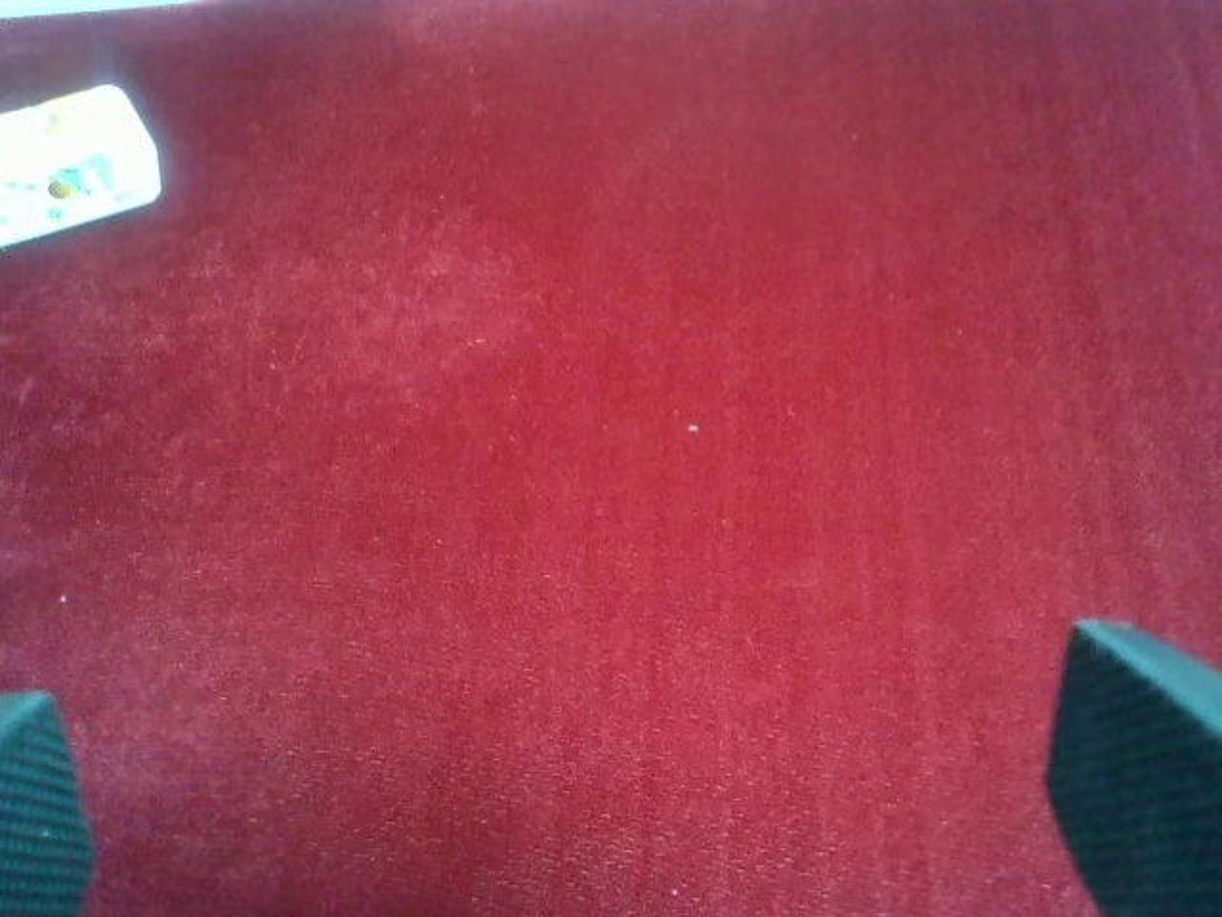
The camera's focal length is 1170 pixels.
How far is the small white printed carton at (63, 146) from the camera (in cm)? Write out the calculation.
True span ~ 5.7 cm
Endpoints: (50, 100), (86, 221)
Span in the image = sqrt((86 - 50)**2 + (221 - 100)**2) = 126 px
Depth = focal length * true span / span in the image = 1170 * 5.7 / 126 = 52.9 cm
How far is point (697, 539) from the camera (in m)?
0.41
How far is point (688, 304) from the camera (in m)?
0.48
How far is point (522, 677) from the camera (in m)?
0.39
